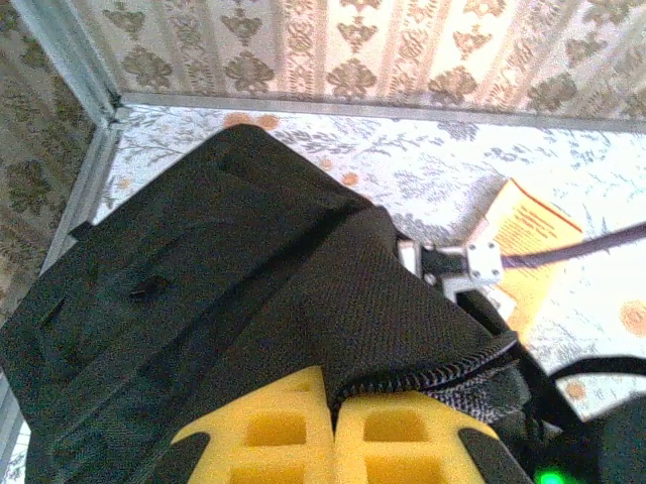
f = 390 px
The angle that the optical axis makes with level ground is 63 deg.
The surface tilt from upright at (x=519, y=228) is 84 deg.
